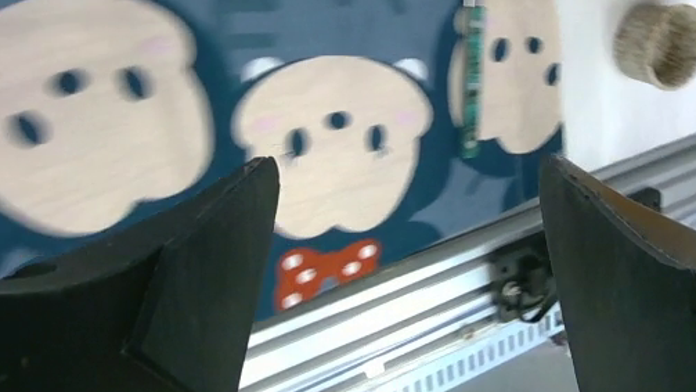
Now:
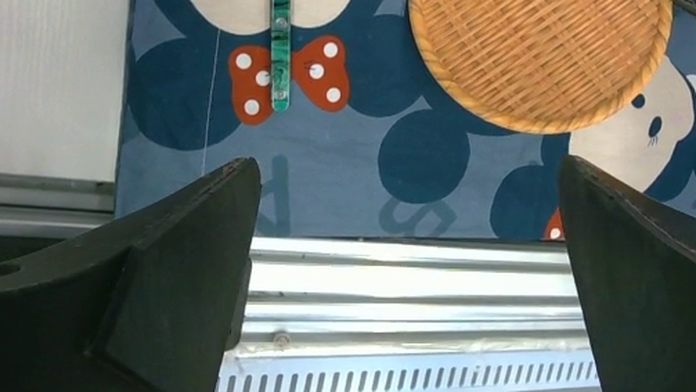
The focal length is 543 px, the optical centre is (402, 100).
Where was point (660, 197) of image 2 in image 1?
[419, 204]
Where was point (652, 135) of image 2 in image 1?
[376, 147]
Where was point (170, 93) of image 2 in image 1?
out of view
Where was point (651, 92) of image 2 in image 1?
[352, 104]
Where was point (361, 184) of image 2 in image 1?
out of view
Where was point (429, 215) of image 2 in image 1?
hidden
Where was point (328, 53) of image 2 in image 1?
out of view
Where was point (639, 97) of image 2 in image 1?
[337, 116]
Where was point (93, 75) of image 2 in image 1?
out of view
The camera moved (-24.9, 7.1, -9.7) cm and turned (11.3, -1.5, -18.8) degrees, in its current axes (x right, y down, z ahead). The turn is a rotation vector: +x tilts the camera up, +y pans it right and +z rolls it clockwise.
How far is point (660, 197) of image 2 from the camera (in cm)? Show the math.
In image 1: (419, 204)
Lens distortion: small
Without the rotation = (419, 204) rotated by (-11.3, 1.5, 18.8) degrees = (380, 321)
Shift in x = 380 - 660 = -280 px
Pixels from centre = 380 - 402 = -22 px
Depth = (focal length * move right - pixels from centre * move ahead) / shift = (543 * (-24.9) - (-22) * (-9.7)) / (-280) = (-13520.7 - 213.4) / (-280) = -13734.1 / (-280) = 49.1 cm
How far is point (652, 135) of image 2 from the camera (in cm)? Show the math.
In image 1: (376, 147)
Lens distortion: small
Without the rotation = (376, 147) rotated by (-11.3, 1.5, 18.8) degrees = (357, 247)
Shift in x = 357 - 652 = -295 px
Pixels from centre = 357 - 402 = -45 px
Depth = (focal length * move right - pixels from centre * move ahead) / shift = (543 * (-24.9) - (-45) * (-9.7)) / (-295) = (-13520.7 - 436.5) / (-295) = -13957.2 / (-295) = 47.3 cm
